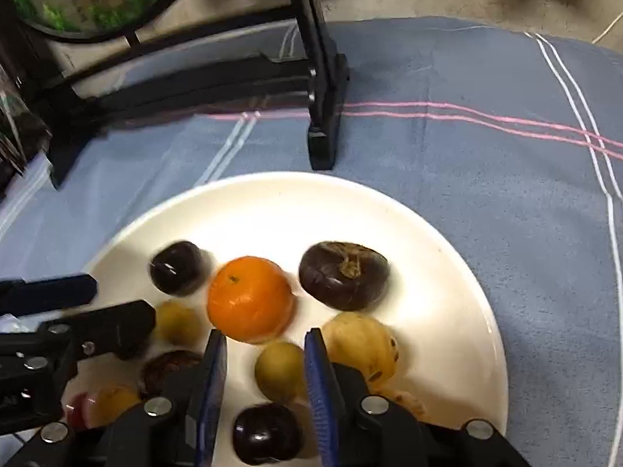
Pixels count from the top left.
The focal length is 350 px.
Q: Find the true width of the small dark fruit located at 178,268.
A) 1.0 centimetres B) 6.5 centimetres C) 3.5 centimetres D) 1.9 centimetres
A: C
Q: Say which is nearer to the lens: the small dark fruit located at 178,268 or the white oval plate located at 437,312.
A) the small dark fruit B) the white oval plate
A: B
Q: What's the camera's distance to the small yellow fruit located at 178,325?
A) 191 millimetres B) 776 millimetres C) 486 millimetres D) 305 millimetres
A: A
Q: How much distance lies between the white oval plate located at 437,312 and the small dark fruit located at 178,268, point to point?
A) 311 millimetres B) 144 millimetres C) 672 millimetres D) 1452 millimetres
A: B
